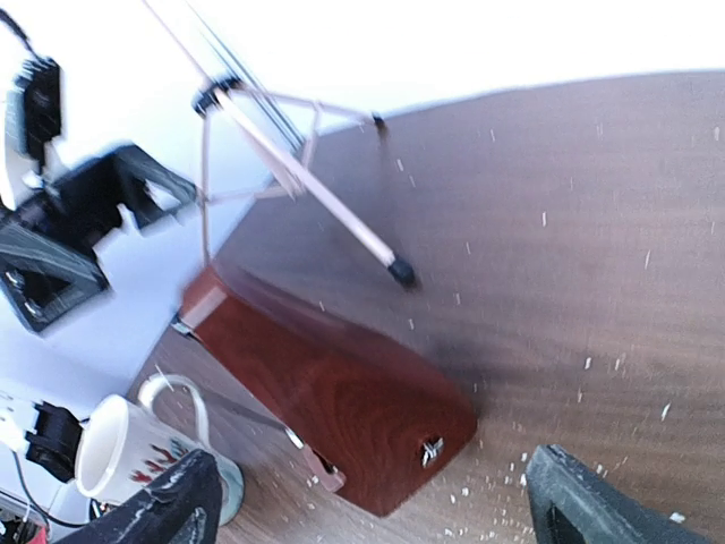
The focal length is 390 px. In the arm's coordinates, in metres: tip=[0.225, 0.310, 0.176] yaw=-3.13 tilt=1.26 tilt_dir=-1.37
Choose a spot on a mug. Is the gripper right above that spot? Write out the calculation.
Mug: at (127, 447)
Spot straight below the gripper: (512, 522)
Gap right in the image ~ -0.232 m
Gap up in the image ~ 0.046 m
Image right, in the arm's axes = (cos(yaw), sin(yaw)) = (cos(-3.13), sin(-3.13)) = (-1.000, -0.012)
Image up, in the arm's axes = (-sin(yaw), cos(yaw)) = (0.012, -1.000)
Move = gap right * image right + gap up * image up = -0.232 * (-1.000, -0.012) + 0.046 * (0.012, -1.000) = (0.233, -0.043) m
Goal = tip + move = (0.225, 0.310) + (0.233, -0.043) = (0.458, 0.267) m
Distance to move = sqrt(0.233**2 + (-0.043)**2) = 0.237 m
Lined up (within 0.02 m)? 0.237 >= 0.02, so no
